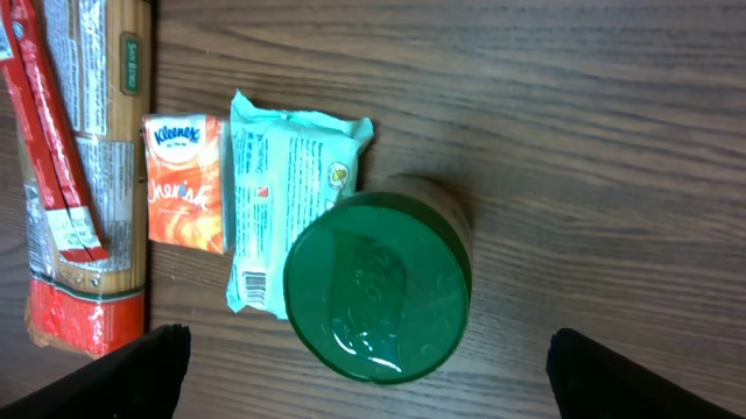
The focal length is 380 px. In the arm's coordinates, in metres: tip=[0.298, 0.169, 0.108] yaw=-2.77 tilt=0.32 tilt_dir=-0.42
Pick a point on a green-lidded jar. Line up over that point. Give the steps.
Green-lidded jar: pixel (379, 261)
Where the gripper would land: (392, 293)
Offset right in the picture ≈ -0.005 m
Offset up in the picture ≈ 0.010 m
Picture right, in the arm's axes = (cos(yaw), sin(yaw)) = (cos(-2.77), sin(-2.77)) = (-0.932, -0.363)
Picture up, in the arm's axes = (-sin(yaw), cos(yaw)) = (0.363, -0.932)
Move = offset right * picture right + offset up * picture up = -0.005 * (-0.932, -0.363) + 0.010 * (0.363, -0.932) = (0.008, -0.008) m
New position = tip + move = (0.298, 0.169) + (0.008, -0.008) = (0.306, 0.161) m
Length of the move = sqrt(0.008^2 + (-0.008)^2) = 0.011 m
Lined up before moving (within 0.02 m)? 0.011 < 0.02, so yes
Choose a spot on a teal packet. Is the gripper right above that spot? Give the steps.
Teal packet: pixel (298, 147)
Where the gripper would land: (392, 293)
Offset right in the picture ≈ -0.056 m
Offset up in the picture ≈ 0.046 m
Picture right, in the arm's axes = (cos(yaw), sin(yaw)) = (cos(-2.77), sin(-2.77)) = (-0.932, -0.363)
Picture up, in the arm's axes = (-sin(yaw), cos(yaw)) = (0.363, -0.932)
Move = offset right * picture right + offset up * picture up = -0.056 * (-0.932, -0.363) + 0.046 * (0.363, -0.932) = (0.069, -0.023) m
New position = tip + move = (0.298, 0.169) + (0.069, -0.023) = (0.367, 0.146) m
Length of the move = sqrt(0.069^2 + (-0.023)^2) = 0.073 m
Lined up (within 0.02 m)? 0.073 >= 0.02, so no
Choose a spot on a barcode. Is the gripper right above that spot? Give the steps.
Barcode: pixel (252, 278)
Where the gripper would land: (392, 293)
Offset right in the picture ≈ -0.091 m
Offset up in the picture ≈ -0.029 m, ignoring height (the point only appears above the landing spot because of the viewpoint)
Picture right, in the arm's axes = (cos(yaw), sin(yaw)) = (cos(-2.77), sin(-2.77)) = (-0.932, -0.363)
Picture up, in the arm's axes = (-sin(yaw), cos(yaw)) = (0.363, -0.932)
Move = offset right * picture right + offset up * picture up = -0.091 * (-0.932, -0.363) + (-0.029) * (0.363, -0.932) = (0.074, 0.060) m
New position = tip + move = (0.298, 0.169) + (0.074, 0.060) = (0.372, 0.229) m
Length of the move = sqrt(0.074^2 + 0.060^2) = 0.095 m
Lined up (within 0.02 m)? 0.095 >= 0.02, so no
